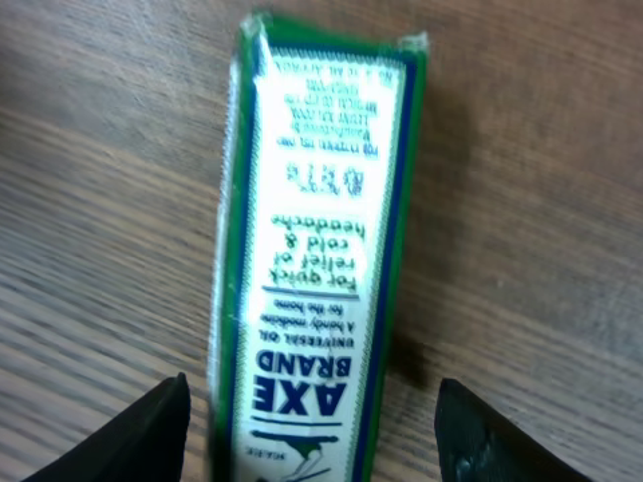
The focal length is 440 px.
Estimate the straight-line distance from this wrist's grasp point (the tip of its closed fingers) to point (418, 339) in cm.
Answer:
2.9

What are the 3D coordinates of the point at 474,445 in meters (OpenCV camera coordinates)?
(0.026, 0.034, 0.073)

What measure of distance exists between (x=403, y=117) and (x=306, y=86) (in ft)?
0.05

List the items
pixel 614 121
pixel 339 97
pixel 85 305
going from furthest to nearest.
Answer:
pixel 85 305 → pixel 614 121 → pixel 339 97

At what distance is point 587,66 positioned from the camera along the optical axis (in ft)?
0.29

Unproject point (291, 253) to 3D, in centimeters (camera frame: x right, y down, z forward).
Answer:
(-0.5, 0.2, 7.4)

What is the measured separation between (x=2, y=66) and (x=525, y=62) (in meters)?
0.12

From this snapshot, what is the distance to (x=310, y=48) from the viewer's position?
68 millimetres

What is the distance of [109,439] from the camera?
0.07 metres

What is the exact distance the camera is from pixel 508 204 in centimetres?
9.6

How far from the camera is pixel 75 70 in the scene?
0.10 meters

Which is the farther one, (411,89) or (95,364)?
(95,364)

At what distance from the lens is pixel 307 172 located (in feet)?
0.23

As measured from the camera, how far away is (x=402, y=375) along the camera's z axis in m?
0.10

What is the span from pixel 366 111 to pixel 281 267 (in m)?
0.03

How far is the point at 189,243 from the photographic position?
0.11m

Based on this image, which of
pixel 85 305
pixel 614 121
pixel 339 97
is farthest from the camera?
pixel 85 305

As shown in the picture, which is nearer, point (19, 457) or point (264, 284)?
point (264, 284)

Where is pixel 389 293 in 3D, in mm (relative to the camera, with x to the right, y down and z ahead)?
(12, 9, 78)

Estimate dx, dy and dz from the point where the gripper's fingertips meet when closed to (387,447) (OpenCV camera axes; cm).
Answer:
(1.9, 1.6, 1.3)

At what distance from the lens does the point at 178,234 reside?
0.348 feet

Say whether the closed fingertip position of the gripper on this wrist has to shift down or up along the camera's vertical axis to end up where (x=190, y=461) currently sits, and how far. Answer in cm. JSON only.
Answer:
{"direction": "down", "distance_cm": 2.4}

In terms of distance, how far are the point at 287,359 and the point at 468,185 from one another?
0.05 metres

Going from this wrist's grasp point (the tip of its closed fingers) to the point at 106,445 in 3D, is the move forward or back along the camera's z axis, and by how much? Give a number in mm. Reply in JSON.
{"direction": "back", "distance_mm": 32}

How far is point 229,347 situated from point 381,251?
1.27 inches

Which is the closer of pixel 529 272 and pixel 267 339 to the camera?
pixel 267 339

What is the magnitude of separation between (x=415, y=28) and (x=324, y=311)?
63 millimetres
